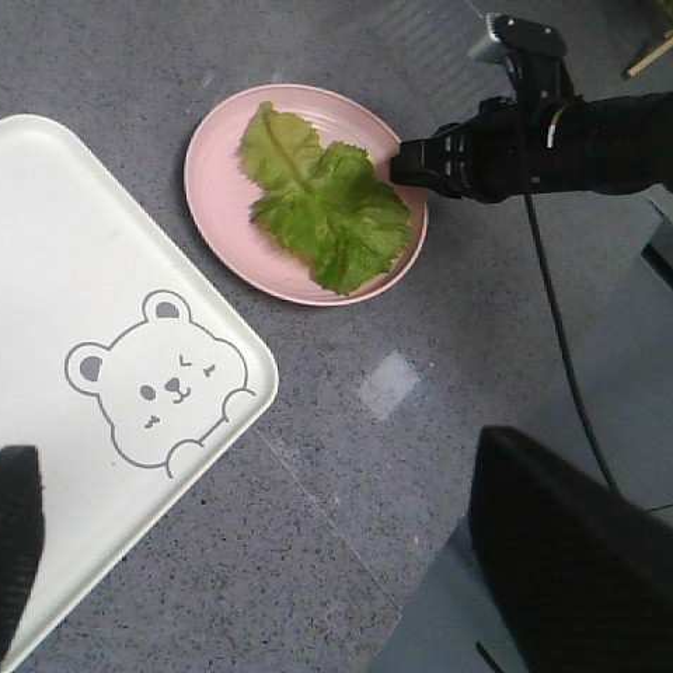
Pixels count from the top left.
With respect to the fingers, the pink plate @ (222, 195) is located on the left.
Along where the gripper points, the separation between its tips and the pink plate @ (222, 195) is 43.6 cm.
